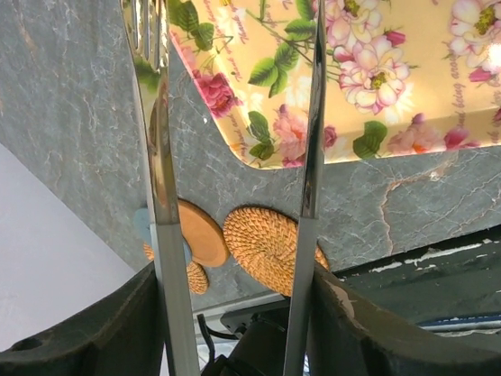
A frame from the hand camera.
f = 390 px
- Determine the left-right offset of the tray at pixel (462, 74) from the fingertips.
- 10.2 cm to the right
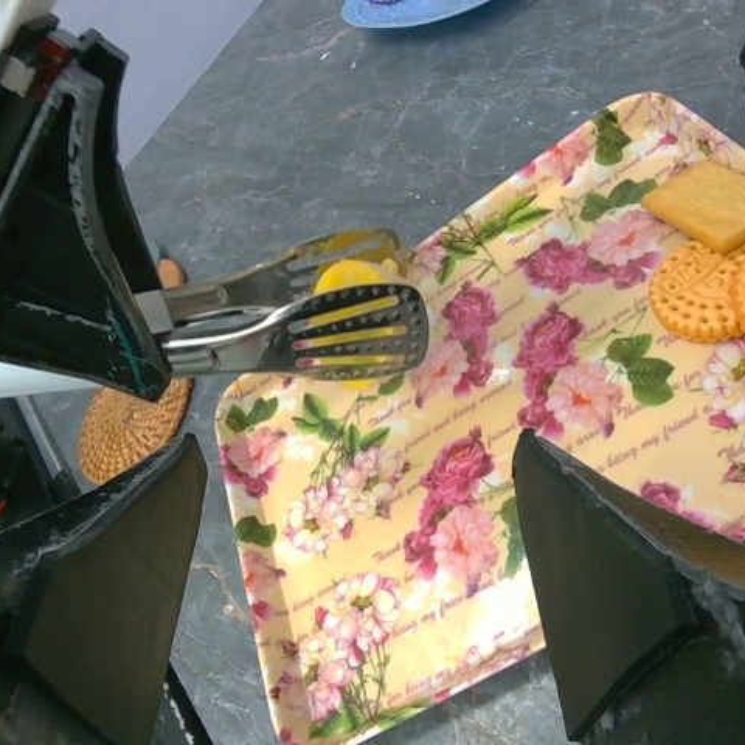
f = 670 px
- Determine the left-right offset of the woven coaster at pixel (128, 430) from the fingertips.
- 16.0 cm to the left
